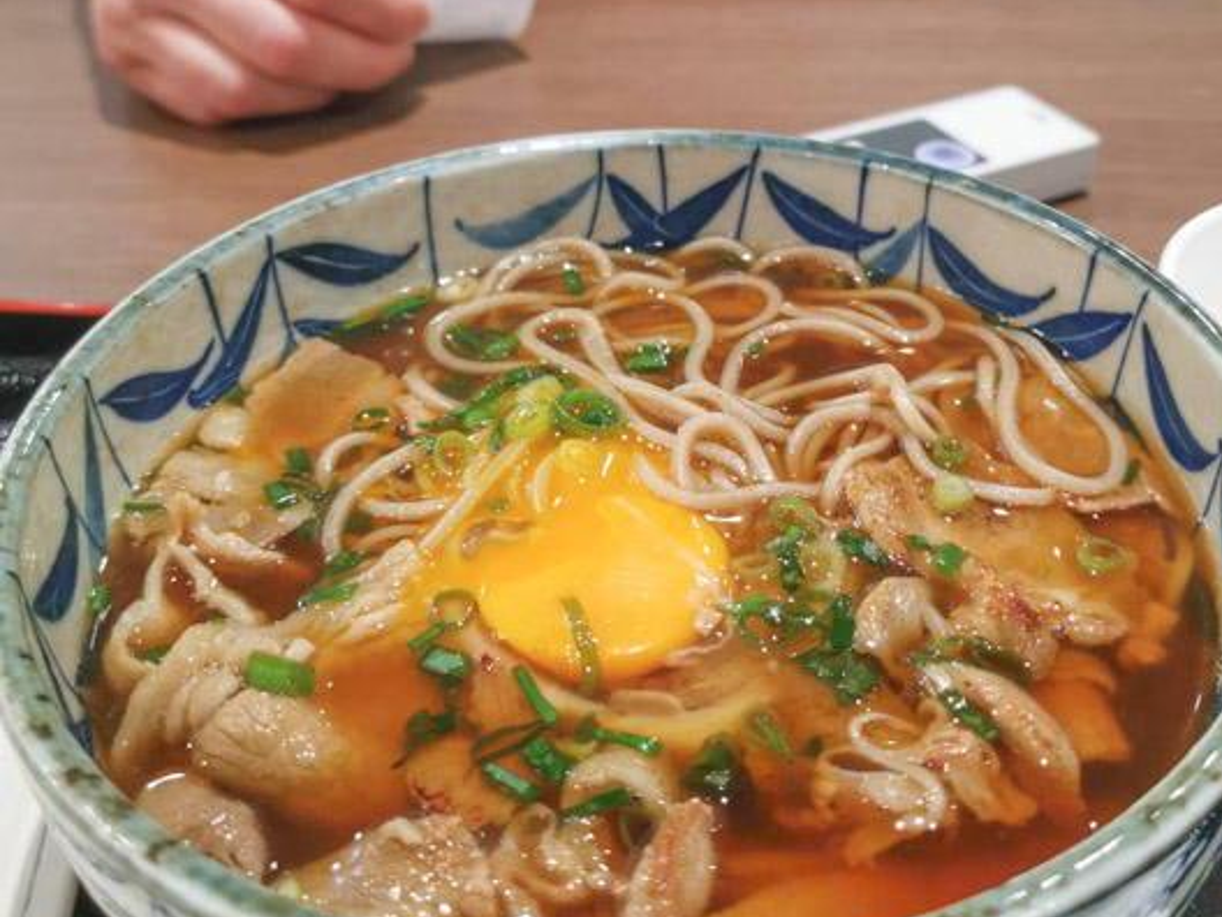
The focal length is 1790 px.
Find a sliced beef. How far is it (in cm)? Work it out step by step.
Pixel: (410, 883)
Edge pixels: (302, 869), (496, 895)
Size in the image = √((496 − 302)² + (895 − 869)²) = 196 px
Real size ≈ 2.9 cm
Depth = focal length × real size ÷ size in the image = 1790 × 2.9 ÷ 196 = 26.5 cm
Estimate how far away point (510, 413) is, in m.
0.351
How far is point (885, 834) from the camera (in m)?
0.279
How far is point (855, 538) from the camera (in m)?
0.325
